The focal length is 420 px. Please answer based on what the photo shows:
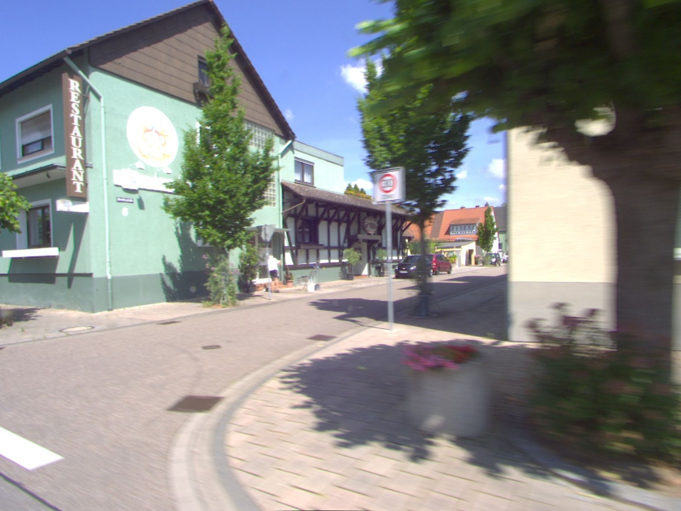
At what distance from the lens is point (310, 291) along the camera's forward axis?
61.0 feet

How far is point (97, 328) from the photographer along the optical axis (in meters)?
10.2

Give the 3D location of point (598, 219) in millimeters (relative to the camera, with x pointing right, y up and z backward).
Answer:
(3663, 497, -6145)

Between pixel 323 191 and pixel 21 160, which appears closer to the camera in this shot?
pixel 21 160

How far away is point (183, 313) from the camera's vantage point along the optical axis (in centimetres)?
1243

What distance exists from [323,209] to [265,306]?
36.5 feet

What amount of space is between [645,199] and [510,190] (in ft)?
12.3

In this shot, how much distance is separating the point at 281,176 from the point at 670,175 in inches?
743

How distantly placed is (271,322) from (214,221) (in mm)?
4948

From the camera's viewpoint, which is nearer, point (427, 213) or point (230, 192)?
point (427, 213)

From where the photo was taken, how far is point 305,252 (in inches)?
892

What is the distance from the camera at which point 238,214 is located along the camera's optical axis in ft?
43.5

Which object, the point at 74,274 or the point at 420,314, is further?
the point at 74,274

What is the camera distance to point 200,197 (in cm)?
1311

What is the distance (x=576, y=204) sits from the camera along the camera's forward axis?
626cm

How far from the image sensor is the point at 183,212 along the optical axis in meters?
13.2

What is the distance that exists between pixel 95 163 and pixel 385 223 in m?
21.2

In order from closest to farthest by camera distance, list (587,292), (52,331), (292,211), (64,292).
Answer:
(587,292) < (52,331) < (64,292) < (292,211)

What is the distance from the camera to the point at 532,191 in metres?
6.54

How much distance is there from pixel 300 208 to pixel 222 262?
29.9 feet

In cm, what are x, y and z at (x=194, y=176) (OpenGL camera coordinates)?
(-467, 244, -1319)

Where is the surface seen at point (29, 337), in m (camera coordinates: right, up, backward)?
(-7.08, -1.80, -9.15)

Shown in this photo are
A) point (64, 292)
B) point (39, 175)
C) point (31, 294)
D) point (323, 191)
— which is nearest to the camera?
point (39, 175)
